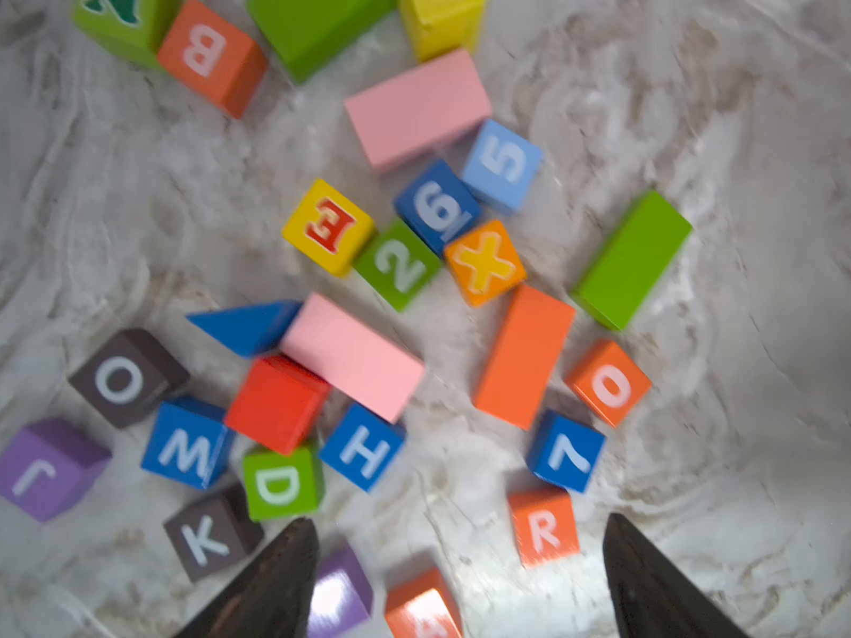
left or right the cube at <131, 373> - left
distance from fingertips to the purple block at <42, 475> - 7 inches
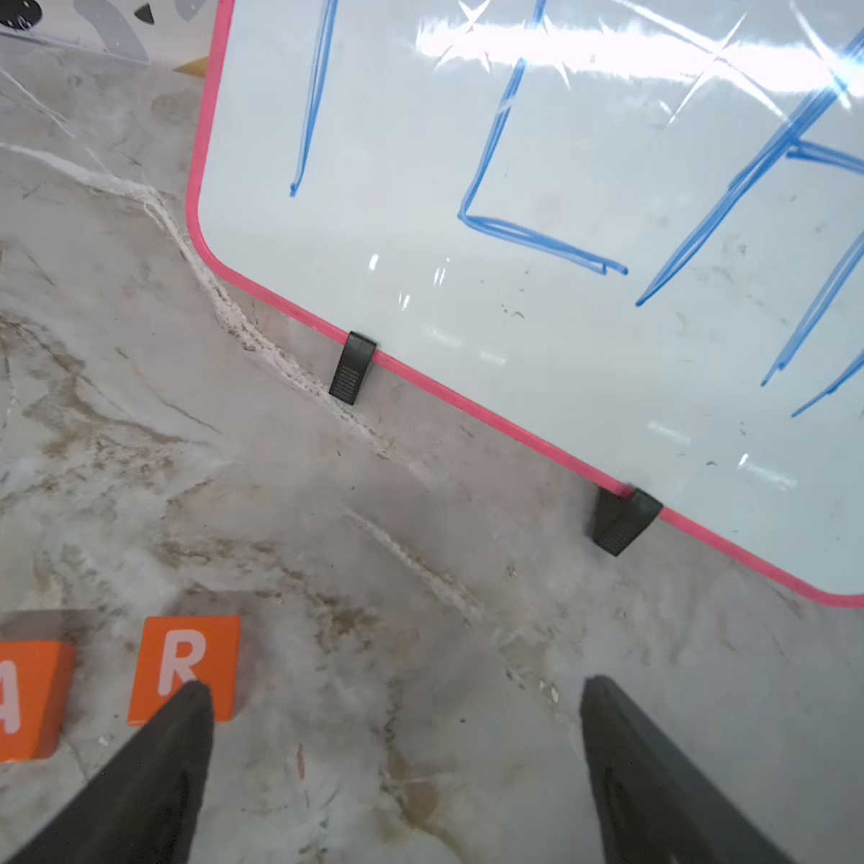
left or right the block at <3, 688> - left
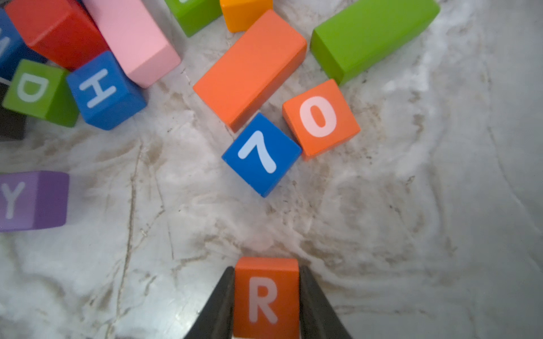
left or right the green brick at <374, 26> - right
